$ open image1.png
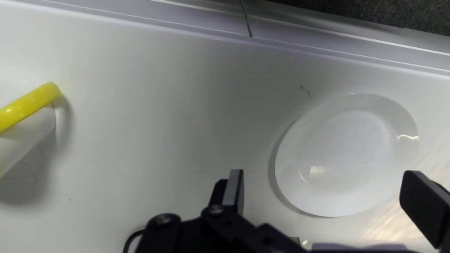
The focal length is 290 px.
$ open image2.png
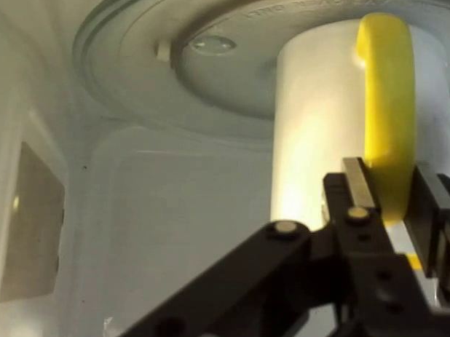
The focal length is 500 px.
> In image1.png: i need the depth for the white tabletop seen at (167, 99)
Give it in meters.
0.325m
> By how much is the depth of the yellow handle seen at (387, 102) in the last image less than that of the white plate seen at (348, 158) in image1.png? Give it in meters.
0.230m
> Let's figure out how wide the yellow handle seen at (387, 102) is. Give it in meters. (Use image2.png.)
0.016m
